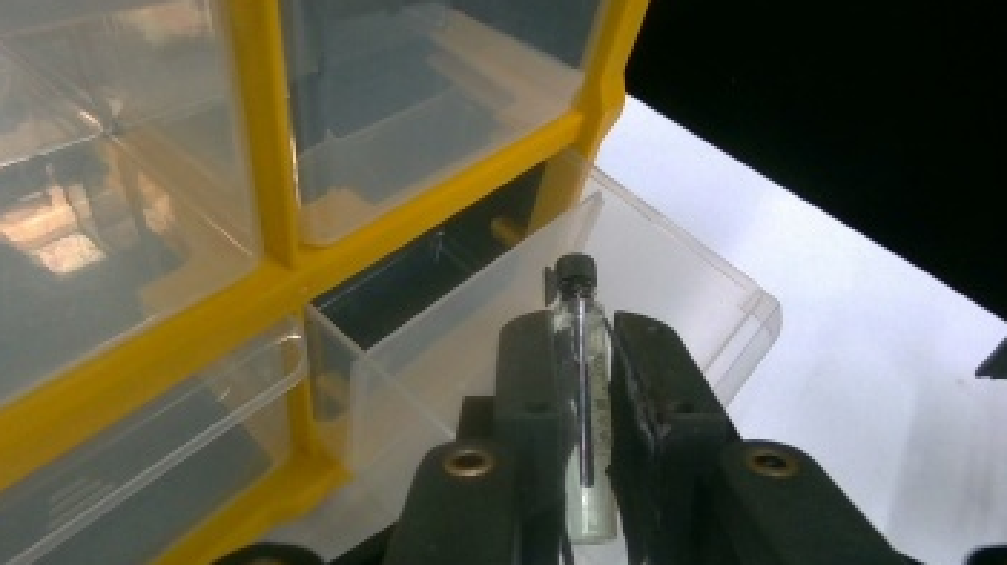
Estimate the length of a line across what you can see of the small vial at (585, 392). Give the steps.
Physical span ≈ 4.5 cm
Endpoints: (575, 255), (597, 544)
Span in pixels = √((597 − 575)² + (544 − 255)²) = 290 px
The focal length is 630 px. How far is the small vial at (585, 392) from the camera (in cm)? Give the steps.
Distance = focal length × physical span ÷ span in pixels = 630 × 4.5 ÷ 290 = 9.8 cm
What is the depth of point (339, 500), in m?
0.236
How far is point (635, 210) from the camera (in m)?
0.220
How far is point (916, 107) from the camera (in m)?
0.703
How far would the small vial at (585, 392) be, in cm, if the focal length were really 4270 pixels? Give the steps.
Distance = focal length × physical span ÷ span in pixels = 4270 × 4.5 ÷ 290 = 66.3 cm
